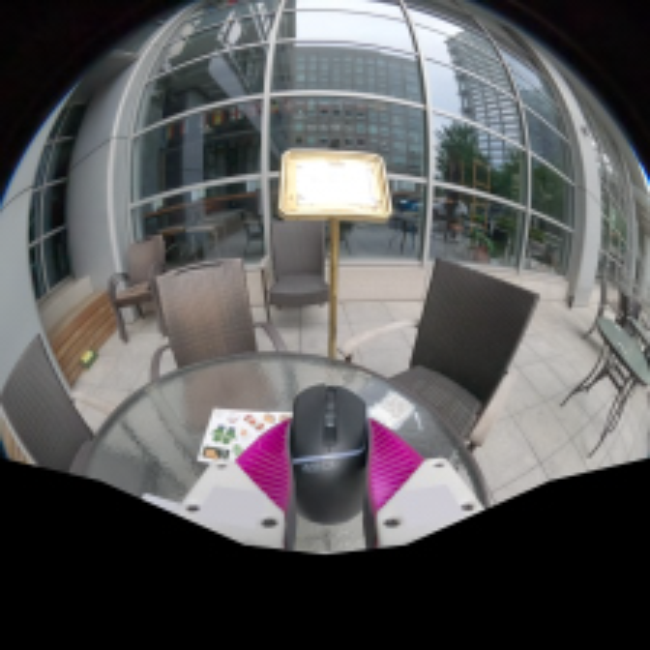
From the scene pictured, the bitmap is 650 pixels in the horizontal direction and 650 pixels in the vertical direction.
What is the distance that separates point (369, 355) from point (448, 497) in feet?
6.775

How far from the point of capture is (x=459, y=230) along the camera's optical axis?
280.7cm

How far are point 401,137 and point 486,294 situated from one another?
2311 mm

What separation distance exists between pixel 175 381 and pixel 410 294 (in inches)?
115.63

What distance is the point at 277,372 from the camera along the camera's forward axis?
26.62 inches

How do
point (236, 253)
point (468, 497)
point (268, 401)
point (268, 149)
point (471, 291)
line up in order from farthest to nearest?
point (236, 253) → point (268, 149) → point (471, 291) → point (268, 401) → point (468, 497)

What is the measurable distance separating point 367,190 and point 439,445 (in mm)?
915

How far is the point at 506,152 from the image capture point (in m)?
2.037

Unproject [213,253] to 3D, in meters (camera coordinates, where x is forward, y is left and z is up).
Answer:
(2.837, 1.386, 0.868)

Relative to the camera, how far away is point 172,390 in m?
0.596

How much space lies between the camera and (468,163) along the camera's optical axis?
227.9 cm

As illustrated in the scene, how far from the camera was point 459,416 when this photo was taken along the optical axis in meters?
0.929

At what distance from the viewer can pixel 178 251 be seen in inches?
110.62

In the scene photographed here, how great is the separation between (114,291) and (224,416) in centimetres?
244.7

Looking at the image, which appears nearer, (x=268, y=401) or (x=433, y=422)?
(x=433, y=422)

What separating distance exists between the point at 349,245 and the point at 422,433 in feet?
9.127

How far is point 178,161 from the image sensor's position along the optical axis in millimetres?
2204

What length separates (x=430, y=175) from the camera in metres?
2.303

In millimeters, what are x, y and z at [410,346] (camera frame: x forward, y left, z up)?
(2215, -772, -205)

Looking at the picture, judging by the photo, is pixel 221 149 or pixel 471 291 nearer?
pixel 471 291

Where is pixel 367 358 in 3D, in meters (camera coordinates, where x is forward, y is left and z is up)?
(2.060, -0.341, -0.281)

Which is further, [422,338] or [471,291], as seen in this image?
[422,338]

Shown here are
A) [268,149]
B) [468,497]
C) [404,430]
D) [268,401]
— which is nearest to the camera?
[468,497]
